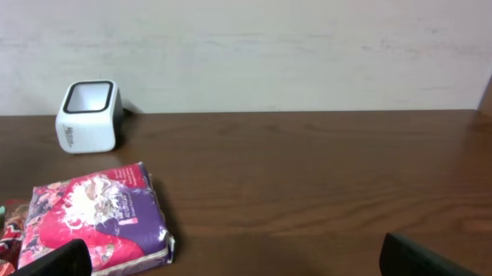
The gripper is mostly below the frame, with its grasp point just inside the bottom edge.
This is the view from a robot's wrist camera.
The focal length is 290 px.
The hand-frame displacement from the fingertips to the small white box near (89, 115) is 0.222m to the left, 0.054m down and 0.362m forward.
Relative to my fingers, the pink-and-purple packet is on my left.
